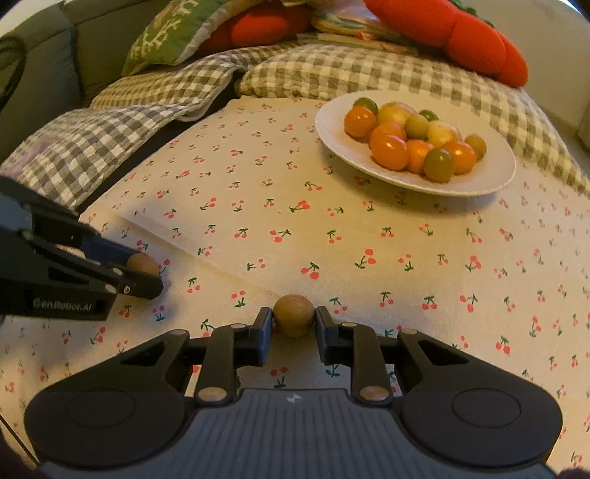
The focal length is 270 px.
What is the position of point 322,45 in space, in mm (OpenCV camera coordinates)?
(57, -386, 409)

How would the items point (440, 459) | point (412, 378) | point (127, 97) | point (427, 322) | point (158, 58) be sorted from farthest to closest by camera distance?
point (127, 97)
point (158, 58)
point (427, 322)
point (412, 378)
point (440, 459)

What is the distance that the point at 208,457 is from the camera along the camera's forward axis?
0.037 metres

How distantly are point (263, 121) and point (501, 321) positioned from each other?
360mm

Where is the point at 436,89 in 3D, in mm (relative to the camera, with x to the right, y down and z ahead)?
(203, -227, 298)

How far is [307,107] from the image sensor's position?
36.2 centimetres

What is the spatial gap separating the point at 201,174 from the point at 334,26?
0.508 m

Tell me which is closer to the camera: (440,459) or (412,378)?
(440,459)

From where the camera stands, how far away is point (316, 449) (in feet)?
0.134

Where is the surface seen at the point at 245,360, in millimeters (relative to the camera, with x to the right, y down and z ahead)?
(-17, 41, 94)

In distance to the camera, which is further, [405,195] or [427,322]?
[405,195]

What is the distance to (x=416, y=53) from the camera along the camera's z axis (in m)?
0.367

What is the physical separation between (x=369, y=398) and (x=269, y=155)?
0.919ft

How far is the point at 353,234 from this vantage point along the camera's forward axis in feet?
0.696

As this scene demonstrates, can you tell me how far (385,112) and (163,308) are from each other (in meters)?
0.283

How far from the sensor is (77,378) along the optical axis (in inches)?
1.97

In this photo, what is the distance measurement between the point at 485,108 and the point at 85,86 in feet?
3.168

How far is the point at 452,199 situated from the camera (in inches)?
8.89

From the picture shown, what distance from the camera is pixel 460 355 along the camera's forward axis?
6.7 centimetres

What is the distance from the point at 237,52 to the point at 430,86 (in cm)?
37.2

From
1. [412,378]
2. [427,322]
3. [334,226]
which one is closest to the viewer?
[412,378]

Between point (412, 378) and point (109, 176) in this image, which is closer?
point (412, 378)

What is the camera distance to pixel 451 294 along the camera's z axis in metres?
0.169
